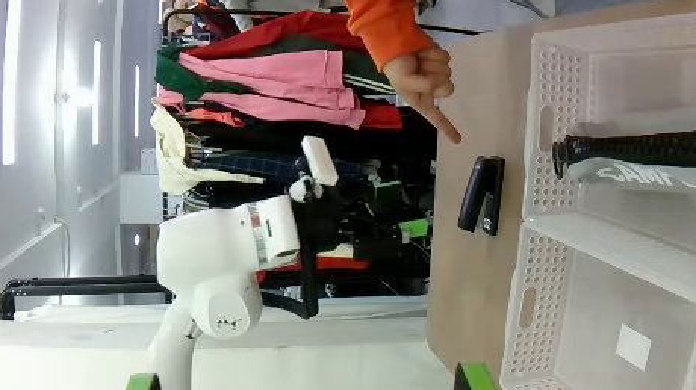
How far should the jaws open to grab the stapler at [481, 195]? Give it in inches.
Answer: 2.2
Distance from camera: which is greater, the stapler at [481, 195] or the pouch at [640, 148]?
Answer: stapler
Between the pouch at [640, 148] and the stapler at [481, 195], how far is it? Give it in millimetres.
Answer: 391
